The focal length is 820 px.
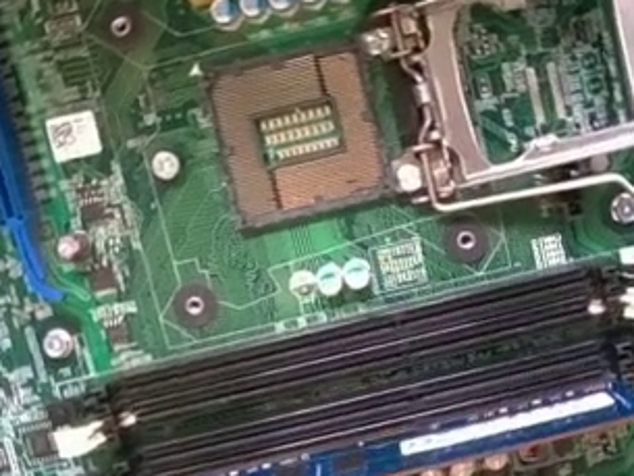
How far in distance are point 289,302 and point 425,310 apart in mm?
36

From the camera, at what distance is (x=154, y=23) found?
0.219 m

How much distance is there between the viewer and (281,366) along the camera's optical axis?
21.8cm

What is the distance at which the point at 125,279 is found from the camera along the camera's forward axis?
0.223 metres

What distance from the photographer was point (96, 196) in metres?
0.222

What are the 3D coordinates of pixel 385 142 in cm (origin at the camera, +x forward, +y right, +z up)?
(21.9, 1.8, 2.5)

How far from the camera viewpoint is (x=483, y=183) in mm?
218

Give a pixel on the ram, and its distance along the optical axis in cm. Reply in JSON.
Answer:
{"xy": [385, 458], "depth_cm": 19.9}

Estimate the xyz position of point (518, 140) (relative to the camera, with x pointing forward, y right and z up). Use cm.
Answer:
(21.7, 5.3, 2.6)

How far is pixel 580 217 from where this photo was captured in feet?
0.716

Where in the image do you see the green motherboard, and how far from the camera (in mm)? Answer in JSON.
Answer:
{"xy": [179, 233], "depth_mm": 222}

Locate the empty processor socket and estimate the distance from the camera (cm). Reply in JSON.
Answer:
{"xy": [304, 131], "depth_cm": 21.9}

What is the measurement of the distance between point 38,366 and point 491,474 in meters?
0.128

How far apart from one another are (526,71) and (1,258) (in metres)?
0.149

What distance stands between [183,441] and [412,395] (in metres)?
0.063

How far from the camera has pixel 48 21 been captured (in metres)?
0.219

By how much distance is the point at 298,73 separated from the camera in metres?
0.217
